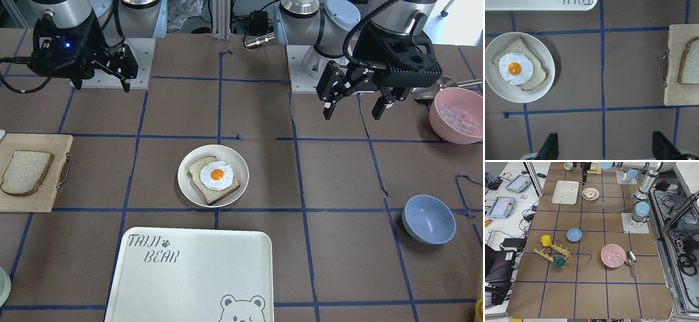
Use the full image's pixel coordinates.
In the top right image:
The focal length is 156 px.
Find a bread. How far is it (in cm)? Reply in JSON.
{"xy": [692, 61], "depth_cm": 43.4}
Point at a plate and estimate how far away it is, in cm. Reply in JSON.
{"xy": [505, 95], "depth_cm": 44.9}
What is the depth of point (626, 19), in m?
0.43
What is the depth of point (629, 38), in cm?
44.1
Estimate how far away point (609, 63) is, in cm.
45.6
